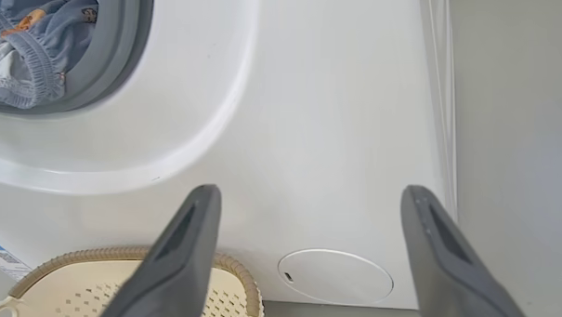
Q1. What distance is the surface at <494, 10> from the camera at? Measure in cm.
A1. 73.4 cm

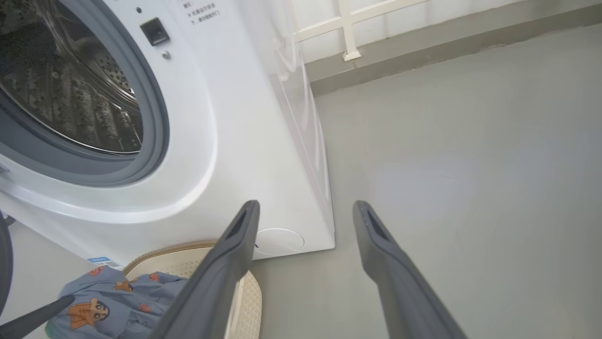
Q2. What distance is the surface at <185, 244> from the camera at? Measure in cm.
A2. 45.9 cm

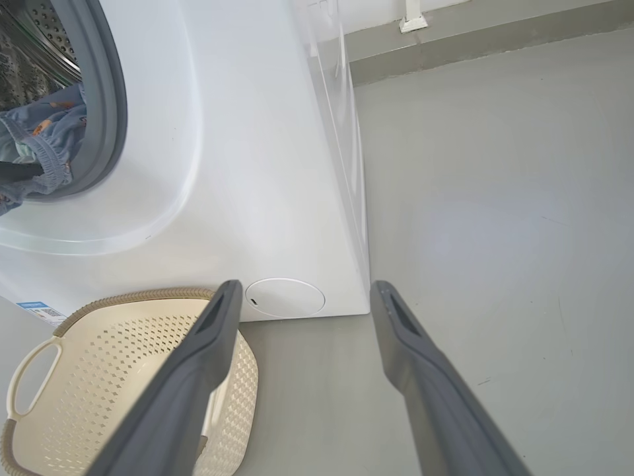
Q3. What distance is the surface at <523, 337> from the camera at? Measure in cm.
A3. 39.3 cm

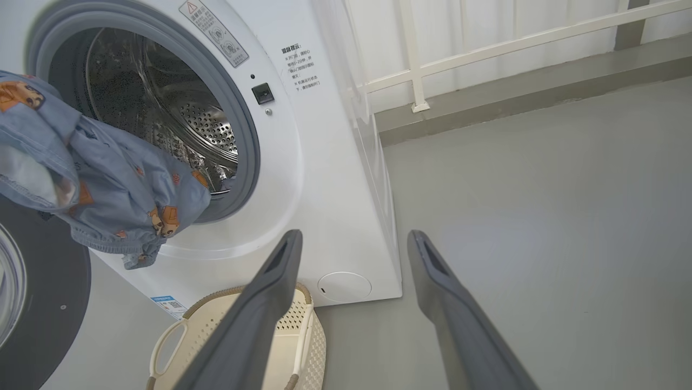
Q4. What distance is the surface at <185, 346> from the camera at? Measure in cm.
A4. 49.2 cm

